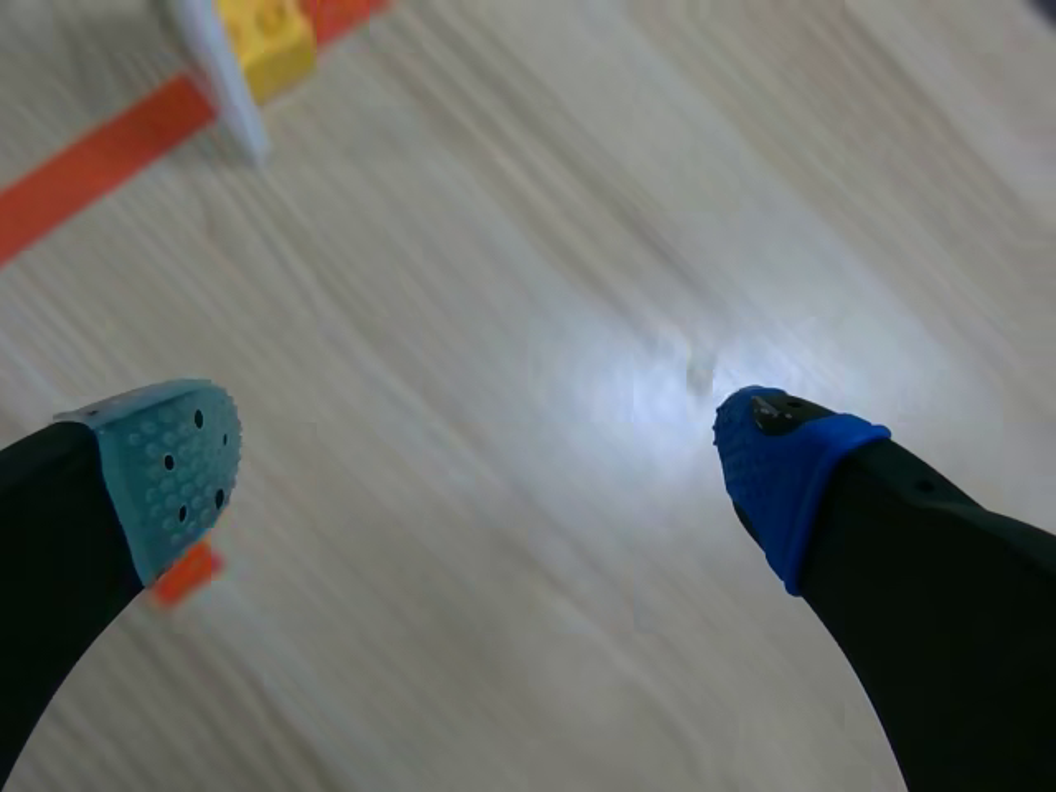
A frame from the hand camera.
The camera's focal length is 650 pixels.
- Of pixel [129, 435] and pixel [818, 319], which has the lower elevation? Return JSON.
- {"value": "pixel [818, 319]"}
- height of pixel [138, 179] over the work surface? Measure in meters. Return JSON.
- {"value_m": 0.000}
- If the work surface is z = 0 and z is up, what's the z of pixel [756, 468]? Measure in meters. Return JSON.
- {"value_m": 0.115}
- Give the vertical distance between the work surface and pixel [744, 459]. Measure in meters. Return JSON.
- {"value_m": 0.112}
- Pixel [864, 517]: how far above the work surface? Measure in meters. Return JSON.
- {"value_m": 0.135}
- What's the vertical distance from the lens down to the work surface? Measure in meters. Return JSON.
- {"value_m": 0.213}
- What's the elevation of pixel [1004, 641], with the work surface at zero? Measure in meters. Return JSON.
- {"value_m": 0.154}
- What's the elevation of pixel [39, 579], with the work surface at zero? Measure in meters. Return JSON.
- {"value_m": 0.126}
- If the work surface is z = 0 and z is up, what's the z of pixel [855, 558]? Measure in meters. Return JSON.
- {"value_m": 0.132}
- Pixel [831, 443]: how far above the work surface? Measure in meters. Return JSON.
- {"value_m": 0.132}
